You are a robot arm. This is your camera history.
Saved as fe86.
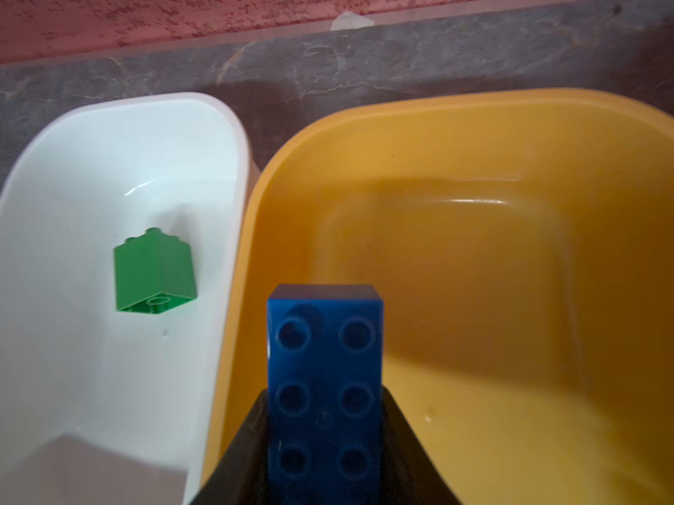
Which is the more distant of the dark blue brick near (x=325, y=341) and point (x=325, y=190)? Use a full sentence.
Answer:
Between the dark blue brick near (x=325, y=341) and point (x=325, y=190), the more distant from the lens is point (x=325, y=190).
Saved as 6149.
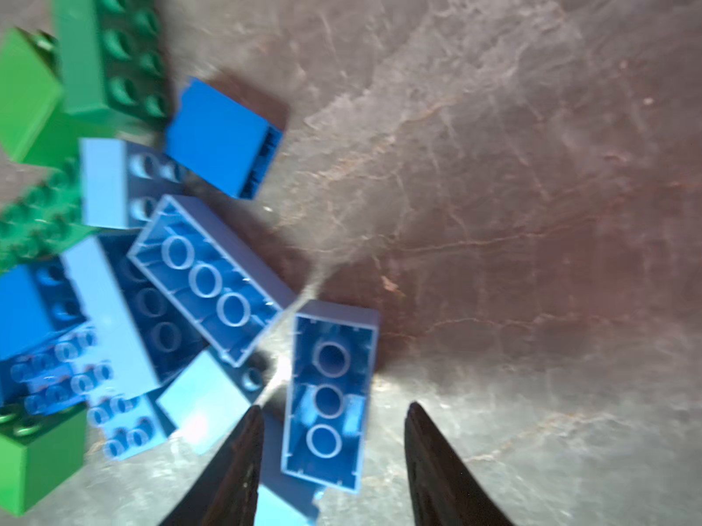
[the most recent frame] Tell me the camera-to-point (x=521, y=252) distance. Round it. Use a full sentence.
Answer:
Point (x=521, y=252) is at a depth of 12 cm.
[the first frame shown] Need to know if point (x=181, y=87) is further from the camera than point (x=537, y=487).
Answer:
yes
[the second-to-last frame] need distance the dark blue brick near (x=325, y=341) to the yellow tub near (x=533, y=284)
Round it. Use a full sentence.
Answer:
The segment joining the dark blue brick near (x=325, y=341) and the yellow tub near (x=533, y=284) has a length of 13 cm.
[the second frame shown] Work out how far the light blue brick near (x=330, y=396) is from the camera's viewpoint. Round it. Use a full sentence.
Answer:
Measured from the camera, the light blue brick near (x=330, y=396) is 12 cm away.
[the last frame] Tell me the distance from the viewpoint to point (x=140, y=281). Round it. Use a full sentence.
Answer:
Seen from the camera, point (x=140, y=281) lies at a depth of 13 cm.
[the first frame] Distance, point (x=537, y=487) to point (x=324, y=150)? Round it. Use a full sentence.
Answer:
Going straight from point (x=537, y=487) to point (x=324, y=150) covers 17 cm.
